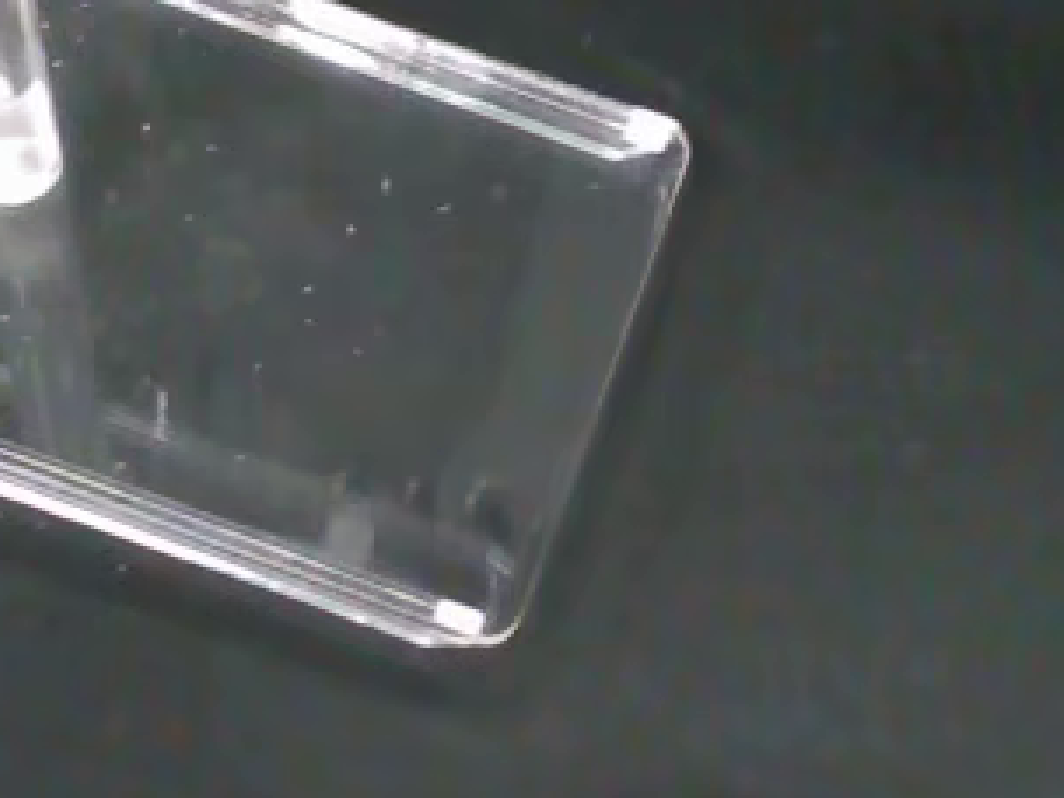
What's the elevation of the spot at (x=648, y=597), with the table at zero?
0.0 centimetres
